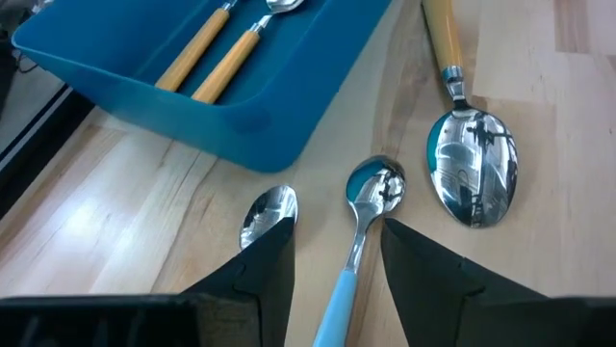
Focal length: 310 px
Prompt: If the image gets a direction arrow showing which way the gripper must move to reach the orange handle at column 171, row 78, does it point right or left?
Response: Left

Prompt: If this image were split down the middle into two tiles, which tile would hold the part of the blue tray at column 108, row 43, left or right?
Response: Left

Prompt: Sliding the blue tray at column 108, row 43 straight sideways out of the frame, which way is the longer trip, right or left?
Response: Right

